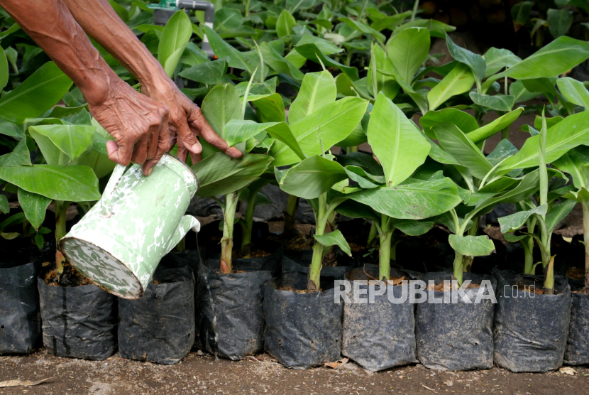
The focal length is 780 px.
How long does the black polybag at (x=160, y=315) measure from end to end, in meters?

0.2 m

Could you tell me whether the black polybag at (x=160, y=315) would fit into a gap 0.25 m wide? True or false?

True

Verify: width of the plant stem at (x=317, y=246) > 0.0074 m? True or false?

True

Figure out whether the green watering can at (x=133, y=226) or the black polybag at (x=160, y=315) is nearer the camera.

The green watering can

